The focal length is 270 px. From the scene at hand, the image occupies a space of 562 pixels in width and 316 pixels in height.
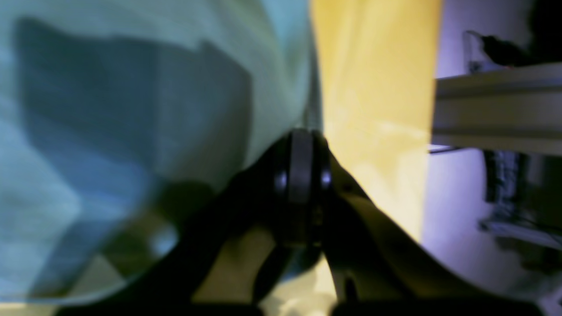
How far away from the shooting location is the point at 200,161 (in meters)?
0.111

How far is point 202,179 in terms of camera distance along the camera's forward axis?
0.112 meters

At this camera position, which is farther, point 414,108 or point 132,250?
point 414,108

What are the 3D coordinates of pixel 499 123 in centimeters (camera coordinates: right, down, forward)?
(17.0, -2.7, 20.2)

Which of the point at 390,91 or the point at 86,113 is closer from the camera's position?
the point at 86,113

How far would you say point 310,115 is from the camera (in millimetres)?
129

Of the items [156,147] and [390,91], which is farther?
[390,91]

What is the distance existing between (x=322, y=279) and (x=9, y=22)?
15.3cm

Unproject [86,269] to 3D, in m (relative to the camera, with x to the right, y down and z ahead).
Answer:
(-0.071, 0.041, 0.101)

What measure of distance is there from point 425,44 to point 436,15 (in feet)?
0.061

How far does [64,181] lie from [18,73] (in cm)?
3.6

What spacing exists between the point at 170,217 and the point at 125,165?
0.026m

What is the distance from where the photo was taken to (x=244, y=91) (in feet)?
0.371

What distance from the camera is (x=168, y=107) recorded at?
103 millimetres

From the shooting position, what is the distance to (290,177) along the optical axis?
9.5 cm

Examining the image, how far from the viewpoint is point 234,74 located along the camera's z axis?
11.1cm

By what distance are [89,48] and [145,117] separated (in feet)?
0.087

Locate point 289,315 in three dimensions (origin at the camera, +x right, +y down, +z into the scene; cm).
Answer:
(0.5, 7.8, 13.1)

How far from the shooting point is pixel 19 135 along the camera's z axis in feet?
0.293

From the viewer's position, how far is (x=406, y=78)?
5.88 inches

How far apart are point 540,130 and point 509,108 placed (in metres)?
0.026
